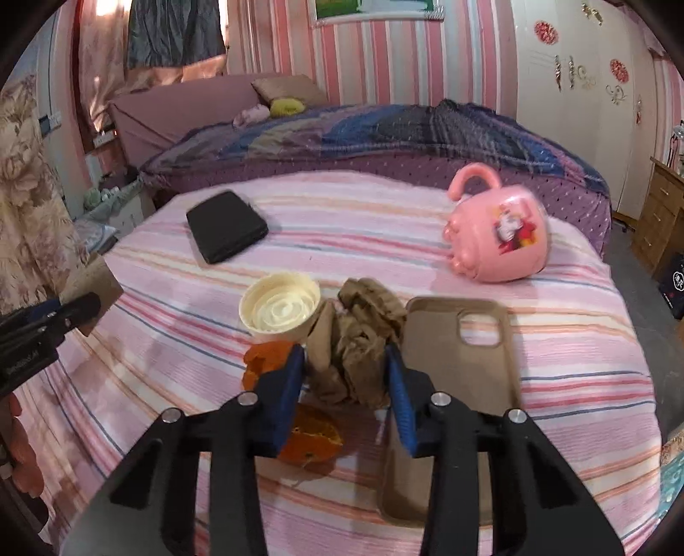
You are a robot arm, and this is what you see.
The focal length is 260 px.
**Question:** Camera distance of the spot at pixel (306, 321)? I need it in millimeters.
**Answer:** The spot at pixel (306, 321) sits about 165mm away.

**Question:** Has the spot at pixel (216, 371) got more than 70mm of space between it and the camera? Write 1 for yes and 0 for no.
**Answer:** 1

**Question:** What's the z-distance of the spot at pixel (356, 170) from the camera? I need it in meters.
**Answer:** Around 0.730m.

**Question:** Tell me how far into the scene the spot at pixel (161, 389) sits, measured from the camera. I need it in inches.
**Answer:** The camera is 5.6in from the spot at pixel (161, 389).

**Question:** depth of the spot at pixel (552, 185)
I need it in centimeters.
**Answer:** Roughly 52.3cm from the viewpoint.

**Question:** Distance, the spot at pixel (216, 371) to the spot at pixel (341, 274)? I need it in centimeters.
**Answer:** About 12.3cm apart.

